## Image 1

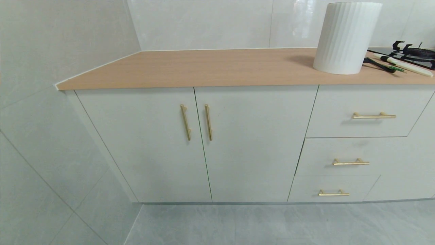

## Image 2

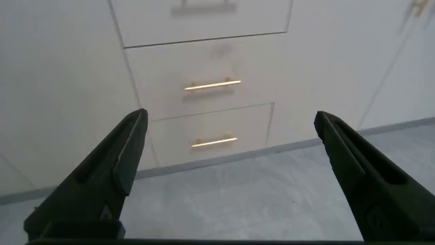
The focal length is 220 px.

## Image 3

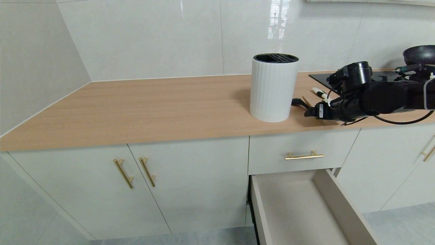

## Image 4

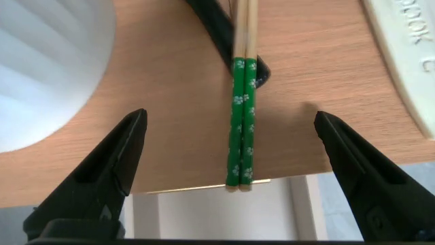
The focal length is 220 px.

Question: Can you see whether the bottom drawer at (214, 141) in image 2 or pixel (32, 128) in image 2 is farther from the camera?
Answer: the bottom drawer at (214, 141) in image 2

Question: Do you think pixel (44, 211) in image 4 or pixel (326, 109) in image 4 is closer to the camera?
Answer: pixel (44, 211) in image 4

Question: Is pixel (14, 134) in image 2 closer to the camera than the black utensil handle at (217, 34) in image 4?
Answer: no

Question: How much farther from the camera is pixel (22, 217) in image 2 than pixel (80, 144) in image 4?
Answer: 57.1 centimeters

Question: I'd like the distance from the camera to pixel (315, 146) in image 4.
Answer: approximately 15.1 centimeters

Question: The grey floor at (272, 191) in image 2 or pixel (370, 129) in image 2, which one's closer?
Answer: the grey floor at (272, 191) in image 2

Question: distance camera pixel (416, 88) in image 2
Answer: approximately 90.1 centimeters

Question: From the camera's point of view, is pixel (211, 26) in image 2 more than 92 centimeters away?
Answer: no

